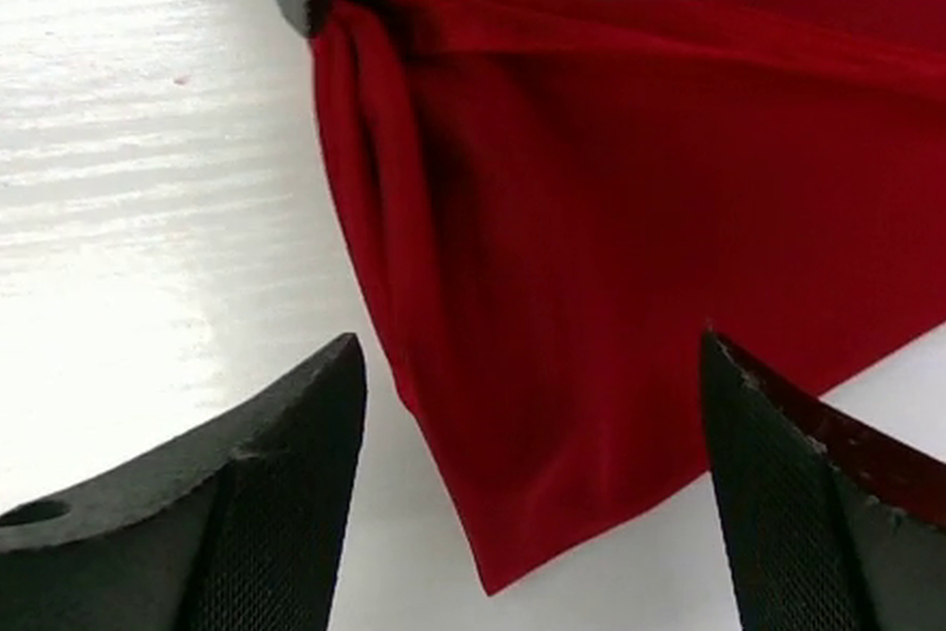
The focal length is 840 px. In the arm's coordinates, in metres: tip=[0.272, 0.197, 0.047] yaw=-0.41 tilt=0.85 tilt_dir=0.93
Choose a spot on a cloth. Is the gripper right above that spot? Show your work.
Cloth: at (803, 159)
Where the gripper would land: (492, 341)
Error right in the picture: about 0.076 m
Error up in the picture: about 0.039 m
Picture right, in the arm's axes = (cos(yaw), sin(yaw)) = (cos(-0.41), sin(-0.41)) = (0.917, -0.399)
Picture up, in the arm's axes = (-sin(yaw), cos(yaw)) = (0.399, 0.917)
Move = error right * picture right + error up * picture up = 0.076 * (0.917, -0.399) + 0.039 * (0.399, 0.917) = (0.085, 0.005) m
Target = tip + move = (0.272, 0.197) + (0.085, 0.005) = (0.357, 0.202) m
Distance to move = sqrt(0.085^2 + 0.005^2) = 0.085 m
Lined up (within 0.02 m)? 0.085 >= 0.02, so no
